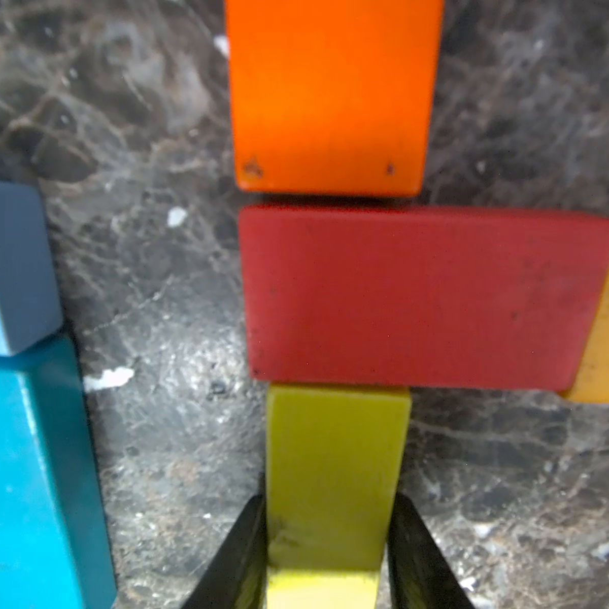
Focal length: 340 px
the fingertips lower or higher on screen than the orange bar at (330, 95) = lower
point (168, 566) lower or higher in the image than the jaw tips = lower
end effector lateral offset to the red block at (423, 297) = right 0.6 inches
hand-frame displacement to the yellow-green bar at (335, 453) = right 0.1 inches, up 1.2 inches, back 0.4 inches
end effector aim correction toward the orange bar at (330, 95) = right 0.0 inches, up 3.6 inches
